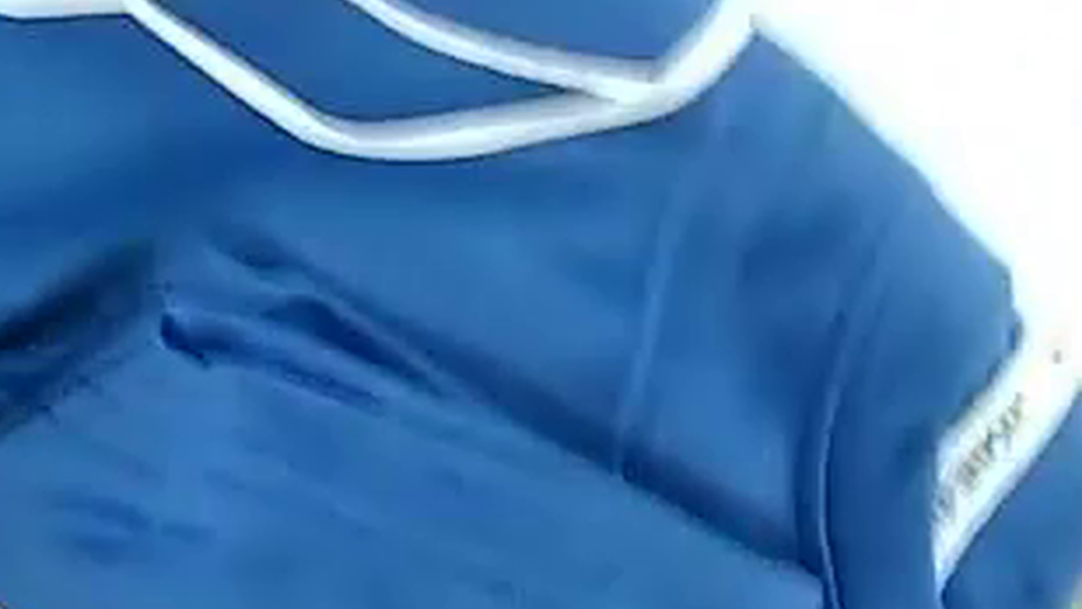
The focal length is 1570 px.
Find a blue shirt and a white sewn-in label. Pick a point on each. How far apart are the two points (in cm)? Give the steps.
Blue shirt: pixel (113, 117), depth ≈ 21.4 cm
White sewn-in label: pixel (996, 446), depth ≈ 21.4 cm
Offset in the image plane ≈ 12.7 cm
Depth offset = 21.4 − 21.4 = 0.0 cm
Total distance = √(offset in the image plane² + depth offset²) = √(12.7² + 0.0²) = 12.7 cm
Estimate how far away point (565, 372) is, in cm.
22.1
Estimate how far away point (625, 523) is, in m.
0.218
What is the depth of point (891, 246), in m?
0.213
